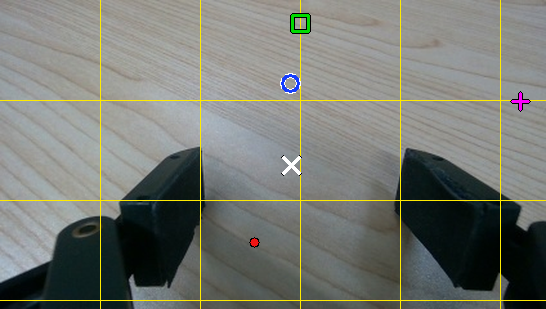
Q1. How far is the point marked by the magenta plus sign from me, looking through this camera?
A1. 12.6 centimeters.

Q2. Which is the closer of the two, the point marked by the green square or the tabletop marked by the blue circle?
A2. The tabletop marked by the blue circle.

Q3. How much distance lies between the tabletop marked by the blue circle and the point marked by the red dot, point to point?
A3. 7.5 centimeters.

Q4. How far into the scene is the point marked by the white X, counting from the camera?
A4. 11.2 centimeters.

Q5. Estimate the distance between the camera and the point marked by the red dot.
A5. 9.8 centimeters.

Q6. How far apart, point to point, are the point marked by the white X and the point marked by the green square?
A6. 8.7 centimeters.

